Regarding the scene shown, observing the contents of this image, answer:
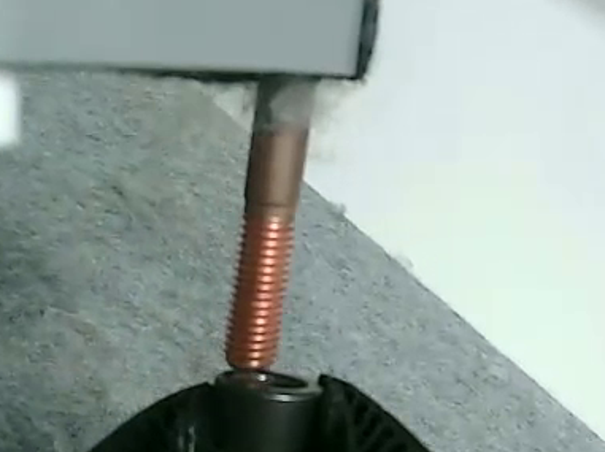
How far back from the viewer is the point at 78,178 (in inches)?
15.14

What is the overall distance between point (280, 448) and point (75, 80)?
41.8 cm

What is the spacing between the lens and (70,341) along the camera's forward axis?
28.6 cm

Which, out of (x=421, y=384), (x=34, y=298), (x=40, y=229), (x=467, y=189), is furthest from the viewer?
(x=467, y=189)

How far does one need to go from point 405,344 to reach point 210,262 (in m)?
0.125

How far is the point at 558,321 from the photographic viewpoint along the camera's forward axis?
451 mm

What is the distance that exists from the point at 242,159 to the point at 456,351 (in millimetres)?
199

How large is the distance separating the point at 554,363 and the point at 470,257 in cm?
8.6

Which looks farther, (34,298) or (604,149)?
(604,149)

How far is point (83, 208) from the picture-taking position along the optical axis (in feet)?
1.194

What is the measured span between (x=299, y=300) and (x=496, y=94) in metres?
0.182

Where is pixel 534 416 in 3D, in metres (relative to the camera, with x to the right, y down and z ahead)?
(0.138, 0.114, 0.423)

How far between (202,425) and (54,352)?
0.605 ft

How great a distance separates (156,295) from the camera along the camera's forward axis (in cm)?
33.7

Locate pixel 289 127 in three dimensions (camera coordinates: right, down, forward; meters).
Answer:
(-0.002, -0.016, 0.117)

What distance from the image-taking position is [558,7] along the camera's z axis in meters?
0.426

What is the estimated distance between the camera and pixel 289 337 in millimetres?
364

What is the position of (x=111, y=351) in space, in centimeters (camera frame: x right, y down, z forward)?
(-7.8, 5.2, 29.3)

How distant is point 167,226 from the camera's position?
391 mm

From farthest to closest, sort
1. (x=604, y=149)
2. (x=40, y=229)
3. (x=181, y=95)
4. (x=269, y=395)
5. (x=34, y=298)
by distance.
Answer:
1. (x=181, y=95)
2. (x=604, y=149)
3. (x=40, y=229)
4. (x=34, y=298)
5. (x=269, y=395)

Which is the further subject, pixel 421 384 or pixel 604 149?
pixel 604 149

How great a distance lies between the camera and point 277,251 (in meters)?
0.117

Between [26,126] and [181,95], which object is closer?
[26,126]
